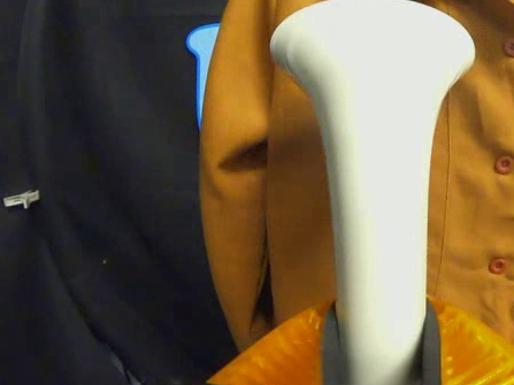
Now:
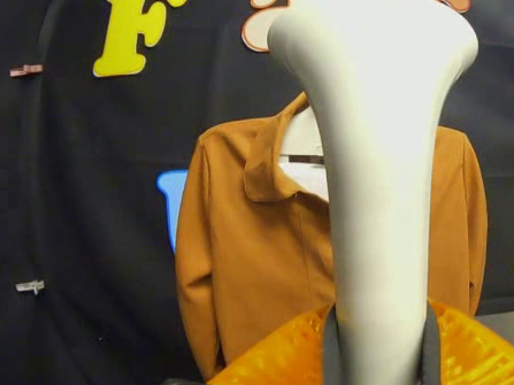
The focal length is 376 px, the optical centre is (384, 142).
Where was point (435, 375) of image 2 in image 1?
on the gripper
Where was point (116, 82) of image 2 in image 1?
out of view
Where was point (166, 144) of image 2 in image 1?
out of view
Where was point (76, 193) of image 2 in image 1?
[83, 70]
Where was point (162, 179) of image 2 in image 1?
[193, 37]
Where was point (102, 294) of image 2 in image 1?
[107, 200]
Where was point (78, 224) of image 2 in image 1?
[83, 110]
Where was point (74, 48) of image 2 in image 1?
out of view
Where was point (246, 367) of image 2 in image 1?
on the gripper
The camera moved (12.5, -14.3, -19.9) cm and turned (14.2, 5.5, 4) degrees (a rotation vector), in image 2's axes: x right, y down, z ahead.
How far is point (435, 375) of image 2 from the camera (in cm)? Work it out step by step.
Match in image 1: it moves with the camera, so can't triangulate
Depth by eye ≈ 8.3 cm
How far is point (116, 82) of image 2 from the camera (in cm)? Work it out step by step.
Match in image 1: out of view, so can't triangulate
Depth by eye ≈ 80.7 cm
